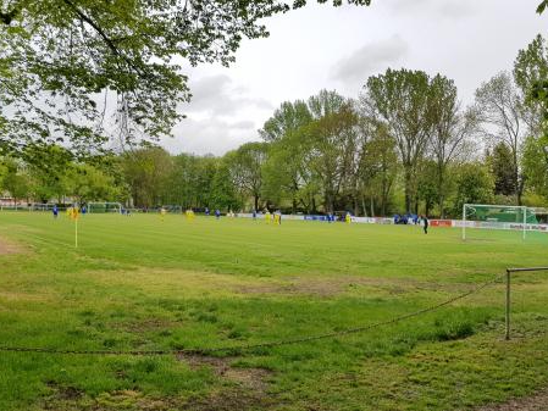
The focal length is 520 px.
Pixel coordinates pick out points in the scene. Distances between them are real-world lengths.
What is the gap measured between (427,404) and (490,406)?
0.71 m

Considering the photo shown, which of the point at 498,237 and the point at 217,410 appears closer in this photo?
the point at 217,410

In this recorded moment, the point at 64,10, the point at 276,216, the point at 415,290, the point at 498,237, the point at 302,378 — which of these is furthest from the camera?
the point at 276,216

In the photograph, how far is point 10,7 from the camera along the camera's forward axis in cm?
1065

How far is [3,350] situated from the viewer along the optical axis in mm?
7411

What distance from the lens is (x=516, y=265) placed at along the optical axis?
2180cm

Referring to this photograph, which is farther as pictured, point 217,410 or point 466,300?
point 466,300

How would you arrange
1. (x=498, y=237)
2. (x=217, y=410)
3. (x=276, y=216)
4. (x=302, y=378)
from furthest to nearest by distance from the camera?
(x=276, y=216) → (x=498, y=237) → (x=302, y=378) → (x=217, y=410)

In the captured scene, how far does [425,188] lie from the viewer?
7679cm

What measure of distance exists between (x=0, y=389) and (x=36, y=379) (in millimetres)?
451

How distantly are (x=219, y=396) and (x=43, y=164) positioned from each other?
8.28 metres

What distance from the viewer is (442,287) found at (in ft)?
50.9

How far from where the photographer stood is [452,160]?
235 ft

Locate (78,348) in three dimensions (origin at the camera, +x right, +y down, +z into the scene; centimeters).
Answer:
(-295, 216, 783)

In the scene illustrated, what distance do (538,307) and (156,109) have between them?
10070 millimetres

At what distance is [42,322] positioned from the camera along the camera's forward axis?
366 inches

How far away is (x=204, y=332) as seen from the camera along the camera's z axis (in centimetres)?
920

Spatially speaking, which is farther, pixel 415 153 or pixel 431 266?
pixel 415 153

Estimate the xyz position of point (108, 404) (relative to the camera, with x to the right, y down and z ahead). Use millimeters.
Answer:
(-1863, 2232, 5823)

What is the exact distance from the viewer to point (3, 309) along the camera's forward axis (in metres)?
10.4

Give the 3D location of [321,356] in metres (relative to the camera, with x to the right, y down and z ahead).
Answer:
(0.71, 2.26, 7.86)

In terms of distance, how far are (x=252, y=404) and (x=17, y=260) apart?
1689 cm

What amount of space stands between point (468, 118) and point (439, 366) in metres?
63.0
